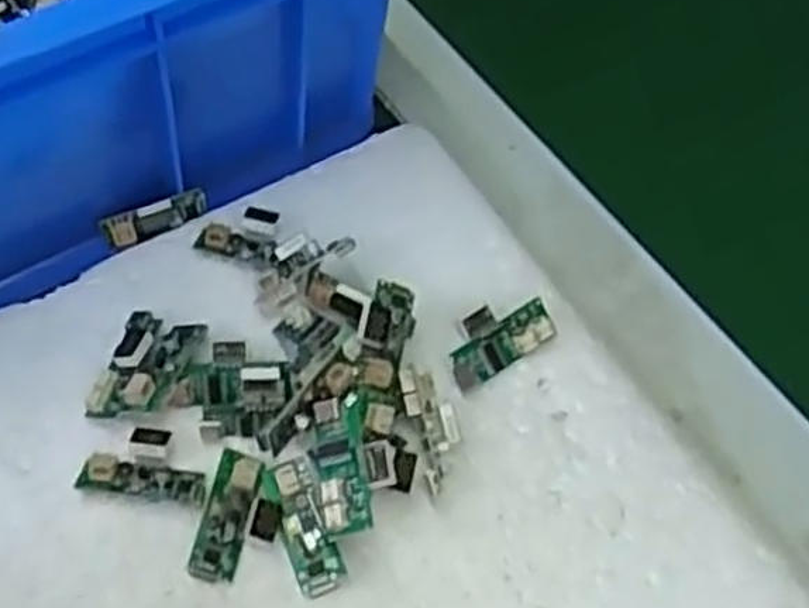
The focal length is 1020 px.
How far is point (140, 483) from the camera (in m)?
0.315
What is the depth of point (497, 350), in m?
0.335
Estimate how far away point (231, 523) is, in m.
0.307
